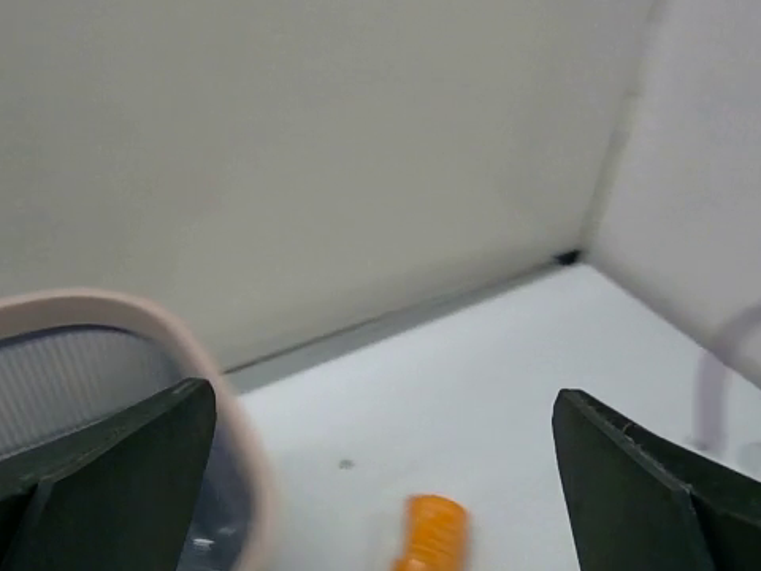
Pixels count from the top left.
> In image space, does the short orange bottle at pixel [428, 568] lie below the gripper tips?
yep
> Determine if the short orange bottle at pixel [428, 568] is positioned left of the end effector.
nope
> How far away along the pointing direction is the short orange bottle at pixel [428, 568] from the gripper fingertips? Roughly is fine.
about 10 cm
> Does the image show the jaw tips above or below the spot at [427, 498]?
above
